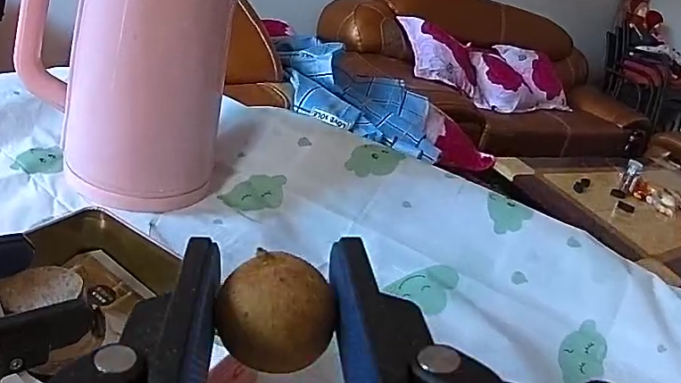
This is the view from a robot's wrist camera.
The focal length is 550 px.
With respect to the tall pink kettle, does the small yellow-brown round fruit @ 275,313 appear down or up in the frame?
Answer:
Down
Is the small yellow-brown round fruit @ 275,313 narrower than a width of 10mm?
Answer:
No
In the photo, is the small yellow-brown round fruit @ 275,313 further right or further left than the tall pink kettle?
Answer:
Right
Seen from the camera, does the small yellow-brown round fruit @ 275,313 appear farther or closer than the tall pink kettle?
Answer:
Closer
